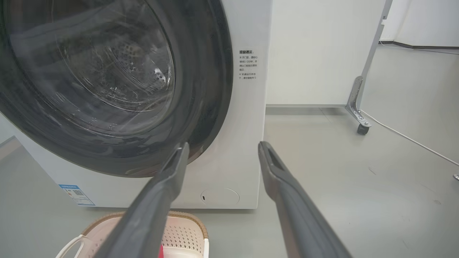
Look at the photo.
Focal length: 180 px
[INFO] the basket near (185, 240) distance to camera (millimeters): 452
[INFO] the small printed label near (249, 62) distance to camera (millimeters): 301
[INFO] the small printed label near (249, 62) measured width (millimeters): 36
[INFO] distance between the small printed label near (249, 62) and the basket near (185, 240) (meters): 0.440
